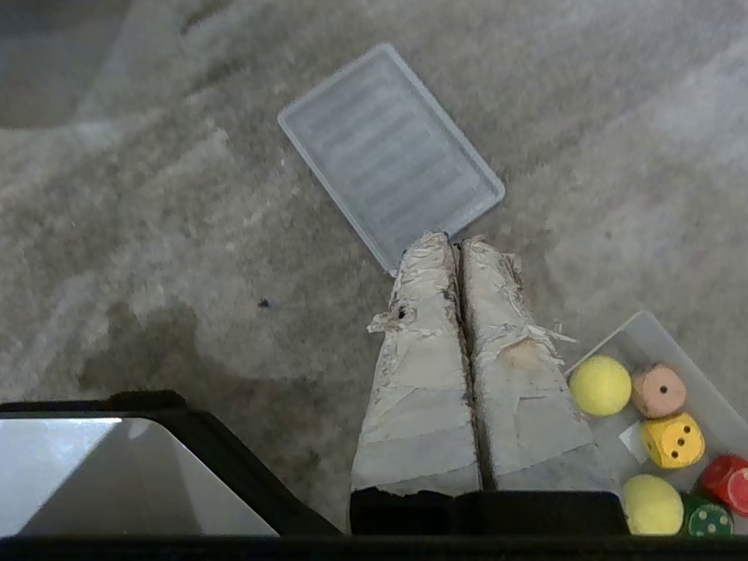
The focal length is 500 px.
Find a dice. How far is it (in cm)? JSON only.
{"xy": [657, 386], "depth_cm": 53.5}
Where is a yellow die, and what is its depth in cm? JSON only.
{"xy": [671, 435], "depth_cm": 52.6}
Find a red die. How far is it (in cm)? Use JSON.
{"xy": [737, 484], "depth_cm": 51.5}
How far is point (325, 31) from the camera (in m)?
0.681
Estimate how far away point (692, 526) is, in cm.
50.9
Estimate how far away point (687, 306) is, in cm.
59.6
